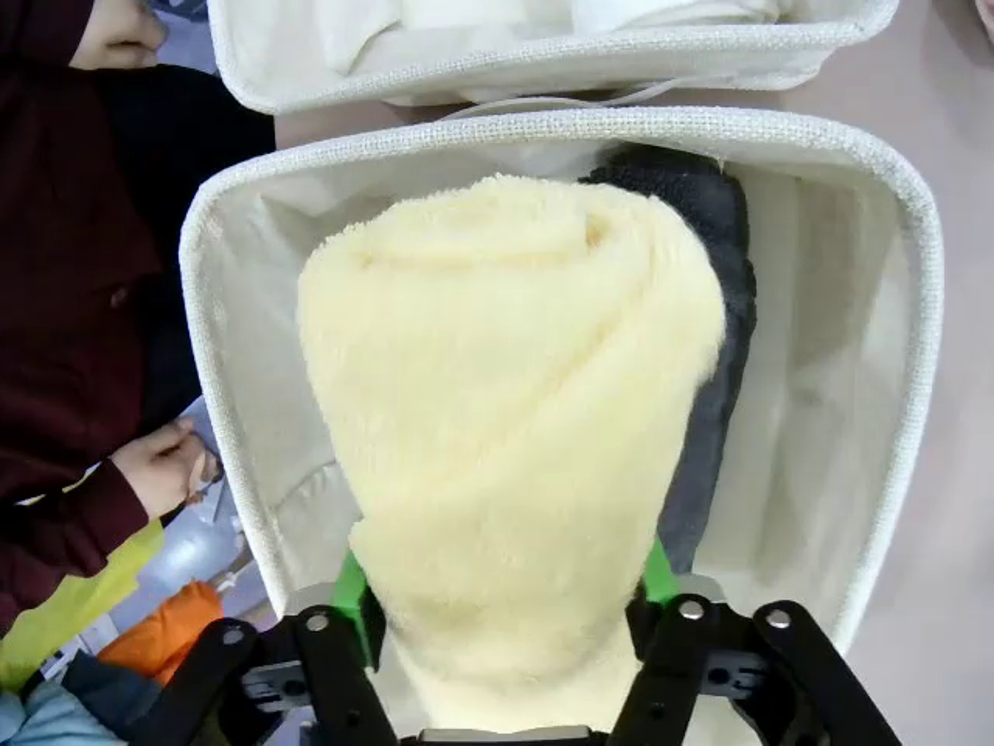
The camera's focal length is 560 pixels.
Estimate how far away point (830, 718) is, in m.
0.07
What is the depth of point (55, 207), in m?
0.28
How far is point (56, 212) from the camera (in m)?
0.29
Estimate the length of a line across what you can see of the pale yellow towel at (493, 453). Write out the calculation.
Real size ≈ 6.1 cm
Endpoints: (337, 453), (677, 453)
Size in pixels = 677 - 337 = 340 px
